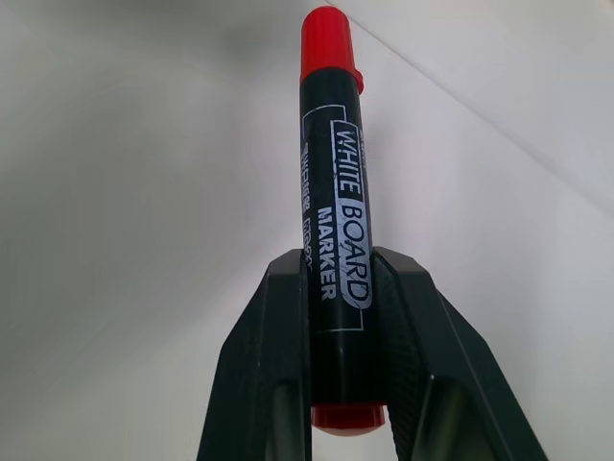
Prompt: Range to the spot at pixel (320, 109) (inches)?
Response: 4.0 inches

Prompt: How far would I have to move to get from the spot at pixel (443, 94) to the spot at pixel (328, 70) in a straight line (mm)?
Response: 163 millimeters

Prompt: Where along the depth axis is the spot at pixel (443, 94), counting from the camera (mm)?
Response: 241 millimeters

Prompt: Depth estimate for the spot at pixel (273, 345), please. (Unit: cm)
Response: 6.1 centimeters

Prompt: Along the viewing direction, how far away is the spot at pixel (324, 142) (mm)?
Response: 97 millimeters

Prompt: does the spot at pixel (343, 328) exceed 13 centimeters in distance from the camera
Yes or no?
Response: no

